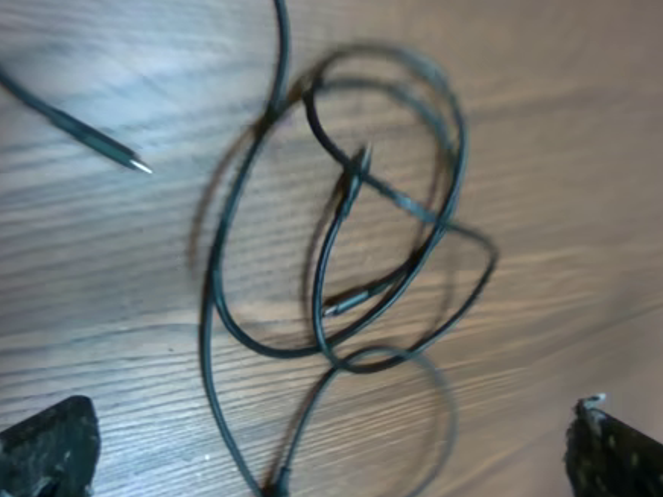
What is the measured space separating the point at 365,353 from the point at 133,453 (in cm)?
13.8

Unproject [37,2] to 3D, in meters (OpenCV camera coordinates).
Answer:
(-0.115, -0.096, 0.194)

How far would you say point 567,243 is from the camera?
0.386 meters

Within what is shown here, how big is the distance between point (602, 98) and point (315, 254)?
0.880 feet

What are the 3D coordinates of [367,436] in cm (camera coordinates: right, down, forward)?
(2.3, 12.2, 31.7)

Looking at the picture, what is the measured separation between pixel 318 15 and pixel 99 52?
10.7 cm

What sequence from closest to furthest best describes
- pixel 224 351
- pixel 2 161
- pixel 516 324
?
pixel 2 161 < pixel 224 351 < pixel 516 324

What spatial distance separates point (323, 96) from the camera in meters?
0.260

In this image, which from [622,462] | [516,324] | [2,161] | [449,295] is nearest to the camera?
[622,462]

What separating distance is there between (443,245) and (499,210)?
0.056 m

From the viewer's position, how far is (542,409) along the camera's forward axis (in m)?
0.409

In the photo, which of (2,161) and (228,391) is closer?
(2,161)

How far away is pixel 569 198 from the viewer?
377 millimetres

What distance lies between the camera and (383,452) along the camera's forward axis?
0.327 meters

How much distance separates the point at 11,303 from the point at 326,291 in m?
0.150

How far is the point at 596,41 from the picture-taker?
360mm

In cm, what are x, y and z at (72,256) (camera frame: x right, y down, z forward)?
(-11.1, 0.3, 21.3)

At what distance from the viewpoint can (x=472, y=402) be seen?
0.362 m

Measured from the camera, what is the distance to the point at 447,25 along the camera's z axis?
0.957 ft

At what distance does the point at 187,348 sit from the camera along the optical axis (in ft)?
0.808

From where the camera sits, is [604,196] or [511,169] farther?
[604,196]

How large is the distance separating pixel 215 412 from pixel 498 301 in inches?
8.34

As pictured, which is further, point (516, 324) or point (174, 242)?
point (516, 324)
